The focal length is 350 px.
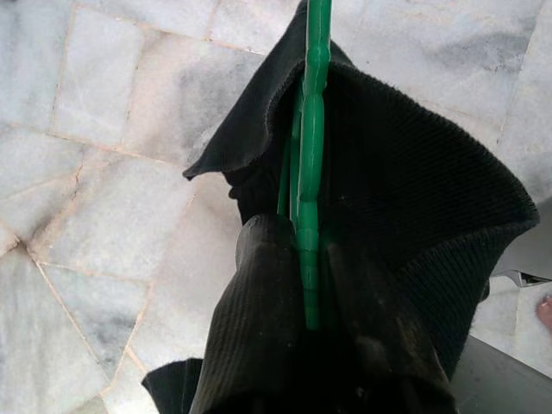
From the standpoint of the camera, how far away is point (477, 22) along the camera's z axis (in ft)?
2.147

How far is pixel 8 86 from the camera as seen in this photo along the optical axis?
671 millimetres

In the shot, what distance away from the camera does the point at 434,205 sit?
87 millimetres

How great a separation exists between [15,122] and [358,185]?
0.788 m

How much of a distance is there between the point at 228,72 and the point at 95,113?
267 mm

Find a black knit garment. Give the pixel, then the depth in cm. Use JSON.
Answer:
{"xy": [406, 197], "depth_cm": 9.3}

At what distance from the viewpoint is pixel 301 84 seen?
0.317 ft

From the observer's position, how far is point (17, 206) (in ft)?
2.154

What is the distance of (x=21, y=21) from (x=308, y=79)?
0.847 meters

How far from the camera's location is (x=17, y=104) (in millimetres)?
668

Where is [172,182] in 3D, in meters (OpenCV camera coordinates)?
(-0.197, -0.044, 0.650)

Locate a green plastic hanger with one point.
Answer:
[310,155]

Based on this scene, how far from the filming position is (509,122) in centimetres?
63.9

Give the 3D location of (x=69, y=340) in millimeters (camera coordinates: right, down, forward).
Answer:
(-378, 244, 626)

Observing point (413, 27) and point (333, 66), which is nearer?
point (333, 66)

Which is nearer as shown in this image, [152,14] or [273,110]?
[273,110]

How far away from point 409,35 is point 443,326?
705mm

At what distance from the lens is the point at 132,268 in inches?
25.27

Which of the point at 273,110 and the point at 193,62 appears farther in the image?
the point at 193,62
